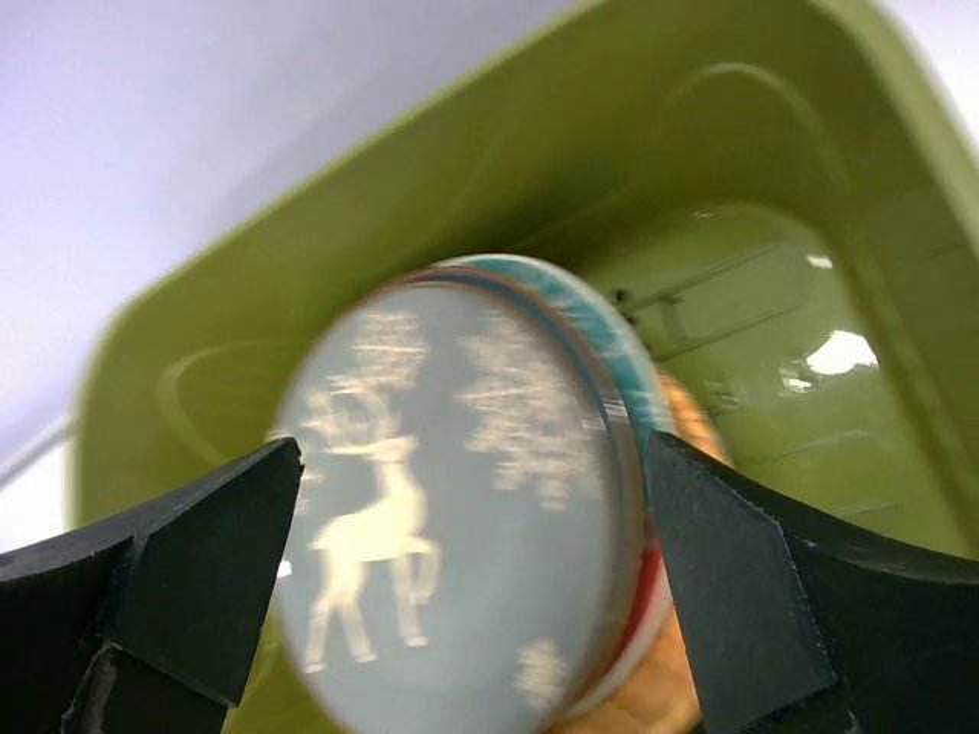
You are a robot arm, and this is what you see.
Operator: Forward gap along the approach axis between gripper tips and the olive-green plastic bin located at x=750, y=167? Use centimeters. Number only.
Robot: 16.1
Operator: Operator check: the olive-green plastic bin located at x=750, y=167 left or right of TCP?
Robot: right
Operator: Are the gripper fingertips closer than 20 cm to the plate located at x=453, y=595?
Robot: yep
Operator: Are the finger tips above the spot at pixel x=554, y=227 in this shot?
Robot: nope
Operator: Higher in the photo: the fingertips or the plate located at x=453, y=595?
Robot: the fingertips
